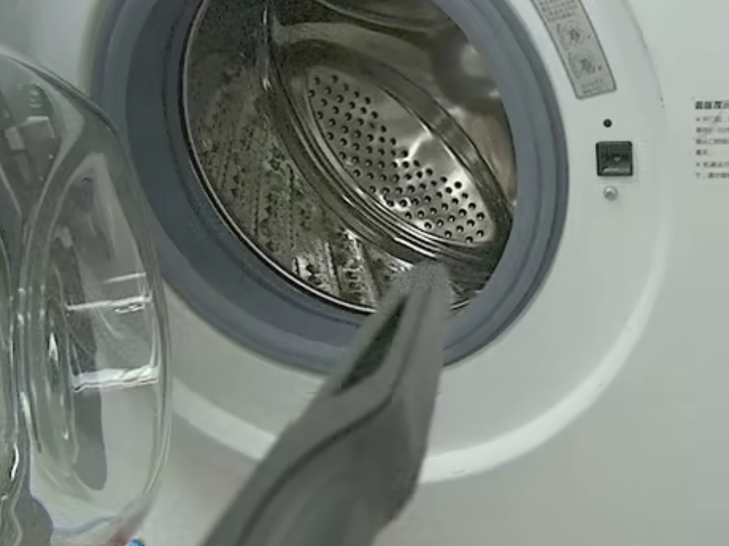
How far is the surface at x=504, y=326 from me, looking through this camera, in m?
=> roughly 0.541m
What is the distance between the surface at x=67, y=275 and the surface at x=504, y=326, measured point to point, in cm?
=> roughly 25.9cm
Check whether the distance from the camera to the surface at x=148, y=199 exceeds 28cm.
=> yes
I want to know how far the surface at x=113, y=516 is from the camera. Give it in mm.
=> roughly 437mm
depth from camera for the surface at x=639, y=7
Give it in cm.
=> roughly 39.6cm
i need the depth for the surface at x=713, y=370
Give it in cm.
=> roughly 46.4cm
